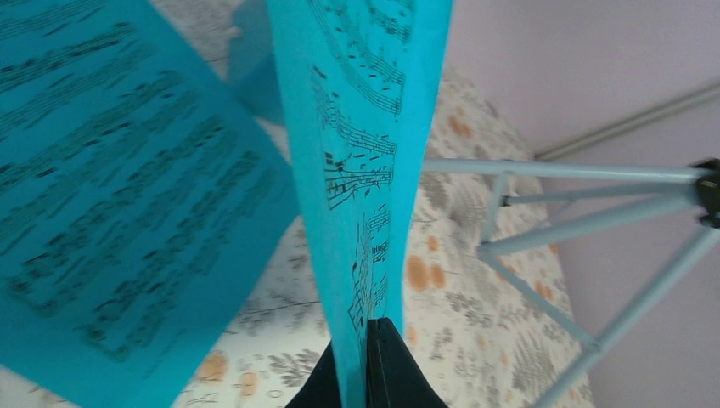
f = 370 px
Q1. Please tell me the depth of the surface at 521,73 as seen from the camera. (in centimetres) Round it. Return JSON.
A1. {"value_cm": 71}

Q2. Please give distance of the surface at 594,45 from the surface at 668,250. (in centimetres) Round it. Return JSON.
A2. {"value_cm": 41}

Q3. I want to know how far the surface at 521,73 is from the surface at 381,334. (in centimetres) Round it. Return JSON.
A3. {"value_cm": 76}

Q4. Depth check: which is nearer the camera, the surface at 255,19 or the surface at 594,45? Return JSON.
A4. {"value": "surface at 255,19"}

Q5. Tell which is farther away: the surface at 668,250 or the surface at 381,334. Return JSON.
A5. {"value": "surface at 668,250"}

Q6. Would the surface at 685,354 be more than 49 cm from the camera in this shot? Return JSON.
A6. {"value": true}

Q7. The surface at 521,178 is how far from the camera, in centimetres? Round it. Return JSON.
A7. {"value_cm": 78}

